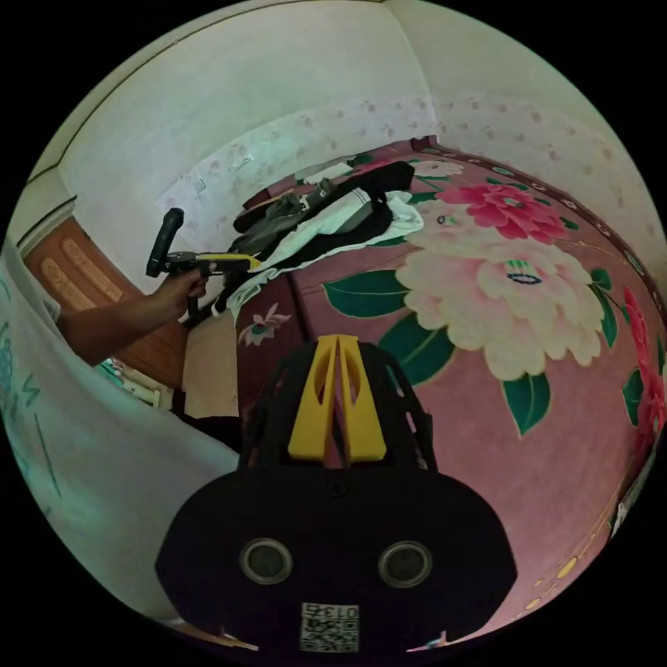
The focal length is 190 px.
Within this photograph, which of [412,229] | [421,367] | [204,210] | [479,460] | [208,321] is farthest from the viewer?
[208,321]

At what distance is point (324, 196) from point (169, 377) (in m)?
1.910

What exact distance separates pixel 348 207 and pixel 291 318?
377 mm

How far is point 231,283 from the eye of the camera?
572 millimetres

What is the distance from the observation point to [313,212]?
1.771 feet

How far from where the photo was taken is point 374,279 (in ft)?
1.455

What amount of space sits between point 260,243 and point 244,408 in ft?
1.661

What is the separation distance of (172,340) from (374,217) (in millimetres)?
2143

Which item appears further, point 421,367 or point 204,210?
point 204,210

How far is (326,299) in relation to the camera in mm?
454

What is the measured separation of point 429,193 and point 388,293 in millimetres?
626

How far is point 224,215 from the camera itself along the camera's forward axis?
3.836ft

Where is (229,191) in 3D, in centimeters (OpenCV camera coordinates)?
(-75.7, -105.7, 104.6)

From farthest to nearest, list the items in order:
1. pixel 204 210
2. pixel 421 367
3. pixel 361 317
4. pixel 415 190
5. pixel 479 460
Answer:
pixel 204 210, pixel 415 190, pixel 361 317, pixel 421 367, pixel 479 460

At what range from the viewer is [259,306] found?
528 mm

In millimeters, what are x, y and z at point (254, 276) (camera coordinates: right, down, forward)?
(-248, -191, 556)

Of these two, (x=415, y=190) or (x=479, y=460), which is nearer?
(x=479, y=460)

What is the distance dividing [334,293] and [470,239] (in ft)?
1.385

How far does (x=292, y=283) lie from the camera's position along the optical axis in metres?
0.530

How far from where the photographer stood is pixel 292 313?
466mm

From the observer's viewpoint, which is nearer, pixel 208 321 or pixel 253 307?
pixel 253 307

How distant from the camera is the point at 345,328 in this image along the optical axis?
392 mm

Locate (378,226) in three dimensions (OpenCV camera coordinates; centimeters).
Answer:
(12.6, -32.8, 50.7)
